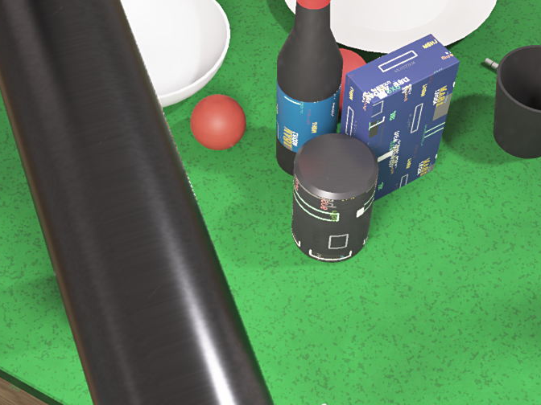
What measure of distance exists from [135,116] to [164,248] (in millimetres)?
49

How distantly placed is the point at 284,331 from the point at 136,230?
0.557 metres

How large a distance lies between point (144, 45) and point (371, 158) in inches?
13.83

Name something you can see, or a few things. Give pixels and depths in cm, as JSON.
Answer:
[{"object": "ball", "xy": [218, 122], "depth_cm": 89.2}, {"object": "box", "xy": [401, 109], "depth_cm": 79.7}, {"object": "cup", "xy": [538, 89], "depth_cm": 93.8}, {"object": "can", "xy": [332, 196], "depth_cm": 77.0}]

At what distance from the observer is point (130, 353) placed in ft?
0.846

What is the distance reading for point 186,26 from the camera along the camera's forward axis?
40.05 inches

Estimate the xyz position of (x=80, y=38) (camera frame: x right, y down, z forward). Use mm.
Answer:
(-63, -55, 302)

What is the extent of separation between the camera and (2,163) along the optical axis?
0.926 meters

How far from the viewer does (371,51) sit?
0.986 meters

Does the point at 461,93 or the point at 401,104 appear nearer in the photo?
the point at 401,104

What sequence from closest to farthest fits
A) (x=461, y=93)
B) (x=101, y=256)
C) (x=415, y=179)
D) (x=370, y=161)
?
(x=101, y=256) < (x=370, y=161) < (x=415, y=179) < (x=461, y=93)

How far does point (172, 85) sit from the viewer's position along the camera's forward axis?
0.983m

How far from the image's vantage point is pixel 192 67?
99.6 cm

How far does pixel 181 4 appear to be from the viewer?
40.00 inches

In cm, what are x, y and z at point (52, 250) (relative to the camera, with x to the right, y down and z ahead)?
(-6.9, 1.5, 28.6)

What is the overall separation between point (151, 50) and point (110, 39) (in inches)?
28.34

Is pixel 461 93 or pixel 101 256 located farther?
pixel 461 93

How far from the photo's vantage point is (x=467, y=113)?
0.966 metres
